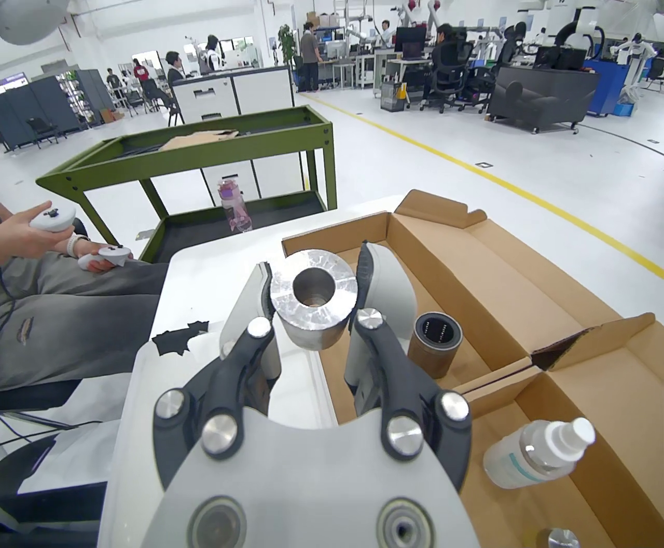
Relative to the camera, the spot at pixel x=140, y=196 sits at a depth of 2.51 metres.
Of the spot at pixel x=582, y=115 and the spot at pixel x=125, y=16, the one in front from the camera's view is the spot at pixel x=582, y=115.
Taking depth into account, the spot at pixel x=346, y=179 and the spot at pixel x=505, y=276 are 2.02 metres apart.
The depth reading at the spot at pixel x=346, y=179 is 2.24 metres.
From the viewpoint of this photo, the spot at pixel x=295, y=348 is 0.35 metres away.
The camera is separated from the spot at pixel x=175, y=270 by 0.54 metres.
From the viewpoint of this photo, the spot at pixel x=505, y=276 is 0.38 metres away.
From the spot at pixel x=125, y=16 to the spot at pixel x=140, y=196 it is 5.72 metres.
